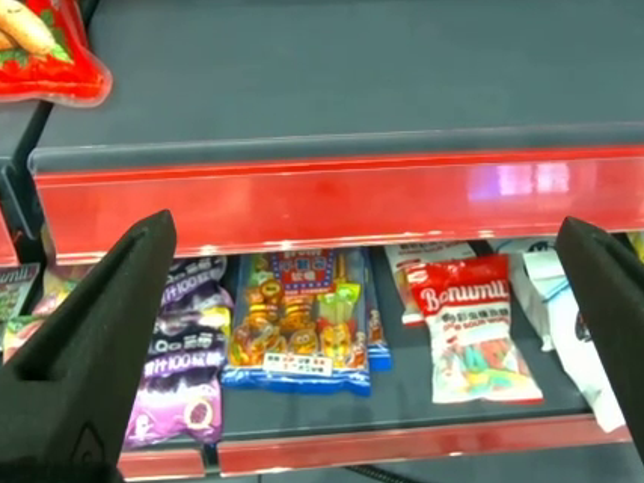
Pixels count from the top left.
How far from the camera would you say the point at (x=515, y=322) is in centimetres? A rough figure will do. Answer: 37cm.
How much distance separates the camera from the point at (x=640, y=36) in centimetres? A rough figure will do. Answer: 26cm.
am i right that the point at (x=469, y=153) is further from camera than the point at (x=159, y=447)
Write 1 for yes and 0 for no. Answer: 0
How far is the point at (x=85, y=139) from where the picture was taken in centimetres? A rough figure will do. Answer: 22cm.
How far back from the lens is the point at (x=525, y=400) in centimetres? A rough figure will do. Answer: 35cm.
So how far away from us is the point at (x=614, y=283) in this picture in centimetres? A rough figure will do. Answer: 10cm.
